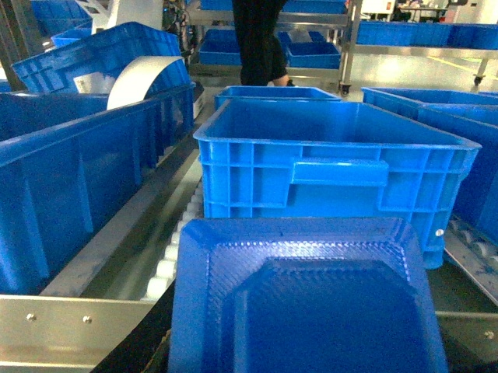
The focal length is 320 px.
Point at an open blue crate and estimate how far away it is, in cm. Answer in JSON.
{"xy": [334, 155], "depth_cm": 33.8}
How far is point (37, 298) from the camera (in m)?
0.31
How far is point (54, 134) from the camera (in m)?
0.33
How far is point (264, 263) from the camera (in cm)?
8.0
